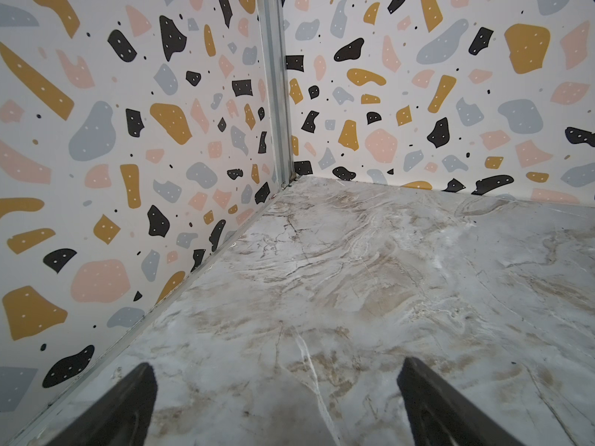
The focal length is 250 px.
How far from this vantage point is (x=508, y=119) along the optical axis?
408 millimetres

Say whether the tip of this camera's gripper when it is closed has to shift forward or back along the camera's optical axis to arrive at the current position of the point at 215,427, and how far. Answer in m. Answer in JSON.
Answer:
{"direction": "forward", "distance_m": 0.087}

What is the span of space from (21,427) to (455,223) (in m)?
0.55

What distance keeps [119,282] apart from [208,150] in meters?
0.22

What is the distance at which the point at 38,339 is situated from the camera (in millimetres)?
226

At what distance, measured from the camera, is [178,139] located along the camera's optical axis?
0.34m

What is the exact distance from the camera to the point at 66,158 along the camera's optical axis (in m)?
0.23

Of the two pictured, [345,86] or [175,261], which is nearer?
[175,261]

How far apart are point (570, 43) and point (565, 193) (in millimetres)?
192

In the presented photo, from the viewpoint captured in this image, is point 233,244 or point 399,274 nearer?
point 399,274

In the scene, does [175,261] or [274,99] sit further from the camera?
[274,99]

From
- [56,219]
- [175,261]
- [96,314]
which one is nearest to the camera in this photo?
[56,219]

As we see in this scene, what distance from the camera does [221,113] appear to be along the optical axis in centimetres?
40.7

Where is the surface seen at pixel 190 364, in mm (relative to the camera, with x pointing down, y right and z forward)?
(122, -100, 220)

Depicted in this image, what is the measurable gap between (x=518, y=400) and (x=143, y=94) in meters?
0.44

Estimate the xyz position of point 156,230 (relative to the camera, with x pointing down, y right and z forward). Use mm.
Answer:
(10, -196, 330)

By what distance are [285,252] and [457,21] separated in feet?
1.26

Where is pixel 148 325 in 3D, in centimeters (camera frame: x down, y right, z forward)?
(10.6, -16.4, 25.7)

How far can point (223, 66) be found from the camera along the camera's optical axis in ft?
1.30

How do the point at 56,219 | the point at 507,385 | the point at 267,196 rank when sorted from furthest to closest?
the point at 267,196, the point at 56,219, the point at 507,385

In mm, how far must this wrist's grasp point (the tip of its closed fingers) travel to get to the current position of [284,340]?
152

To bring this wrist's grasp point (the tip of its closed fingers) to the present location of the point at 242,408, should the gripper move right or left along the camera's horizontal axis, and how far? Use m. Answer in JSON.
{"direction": "left", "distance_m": 0.035}

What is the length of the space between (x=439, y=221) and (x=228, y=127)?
14.13 inches

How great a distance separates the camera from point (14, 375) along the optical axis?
21.2 centimetres

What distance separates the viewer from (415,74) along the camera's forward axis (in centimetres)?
42.6

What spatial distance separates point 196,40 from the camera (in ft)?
1.14

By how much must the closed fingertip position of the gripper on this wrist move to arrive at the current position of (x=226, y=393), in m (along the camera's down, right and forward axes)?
(0.077, -0.051, 0.106)
